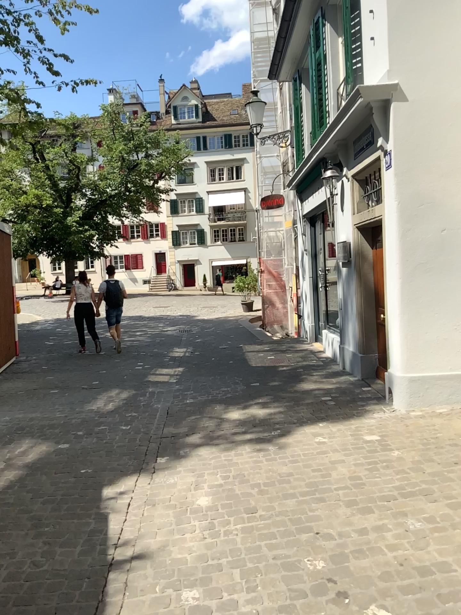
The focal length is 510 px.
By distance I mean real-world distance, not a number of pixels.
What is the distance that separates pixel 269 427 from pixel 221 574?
7.22 ft

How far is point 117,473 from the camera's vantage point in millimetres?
3812

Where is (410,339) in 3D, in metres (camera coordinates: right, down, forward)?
(1.71, 0.31, 4.83)

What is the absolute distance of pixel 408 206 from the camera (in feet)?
15.8

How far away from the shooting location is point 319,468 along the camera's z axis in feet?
11.5

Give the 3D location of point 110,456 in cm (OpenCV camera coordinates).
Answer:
(-99, 124, 416)

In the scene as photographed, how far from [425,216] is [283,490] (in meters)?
2.95

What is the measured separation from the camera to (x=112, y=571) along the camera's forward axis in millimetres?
2547

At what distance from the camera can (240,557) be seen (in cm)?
254

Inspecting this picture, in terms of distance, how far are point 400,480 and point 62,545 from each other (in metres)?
2.06

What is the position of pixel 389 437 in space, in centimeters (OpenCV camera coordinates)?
(125, 104, 401)

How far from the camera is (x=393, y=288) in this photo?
4895mm

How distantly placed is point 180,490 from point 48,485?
0.98 m

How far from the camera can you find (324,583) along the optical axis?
7.43 feet

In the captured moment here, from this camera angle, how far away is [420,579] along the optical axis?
223cm

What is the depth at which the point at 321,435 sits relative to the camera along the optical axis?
13.9 feet
